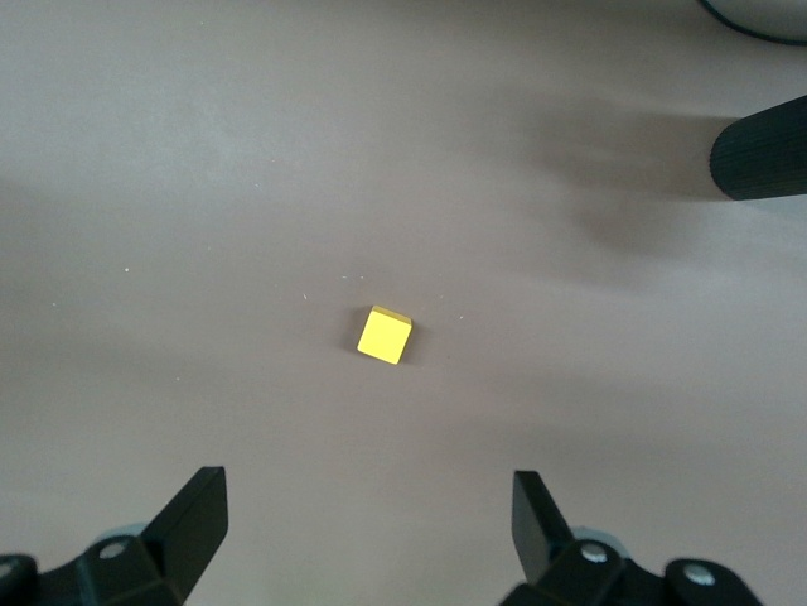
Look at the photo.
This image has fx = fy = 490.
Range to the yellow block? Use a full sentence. In this image, the depth of the yellow block is roughly 555 mm.
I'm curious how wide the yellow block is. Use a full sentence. The yellow block measures 49 mm across.
